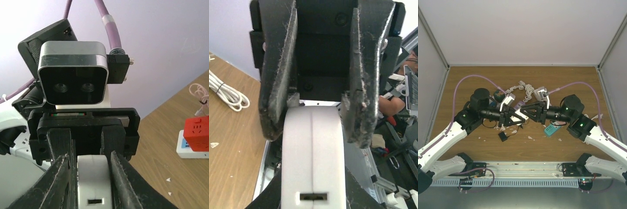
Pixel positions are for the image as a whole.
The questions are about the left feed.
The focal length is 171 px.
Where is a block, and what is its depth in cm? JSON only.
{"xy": [93, 183], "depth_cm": 8.4}
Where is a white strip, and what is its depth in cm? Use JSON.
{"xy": [200, 155], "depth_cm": 41.3}
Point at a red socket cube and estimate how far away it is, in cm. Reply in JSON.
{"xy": [202, 133], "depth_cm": 37.2}
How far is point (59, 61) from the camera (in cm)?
10.1
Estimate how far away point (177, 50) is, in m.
0.669
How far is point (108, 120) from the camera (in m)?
0.146
